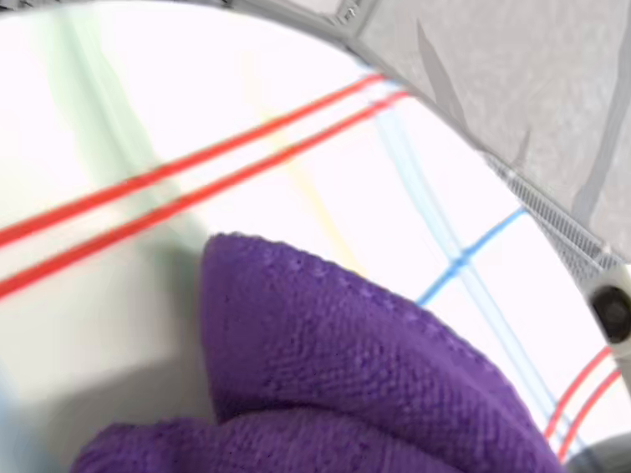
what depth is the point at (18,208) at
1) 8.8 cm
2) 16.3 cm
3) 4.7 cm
1
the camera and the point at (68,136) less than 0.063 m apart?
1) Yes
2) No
2
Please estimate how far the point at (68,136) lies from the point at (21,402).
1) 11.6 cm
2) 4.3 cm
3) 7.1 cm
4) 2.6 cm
2
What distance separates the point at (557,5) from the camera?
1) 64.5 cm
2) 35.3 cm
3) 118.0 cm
1
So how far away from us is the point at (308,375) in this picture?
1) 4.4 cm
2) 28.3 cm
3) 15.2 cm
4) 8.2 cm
4
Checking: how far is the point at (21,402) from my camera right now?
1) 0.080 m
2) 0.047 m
1
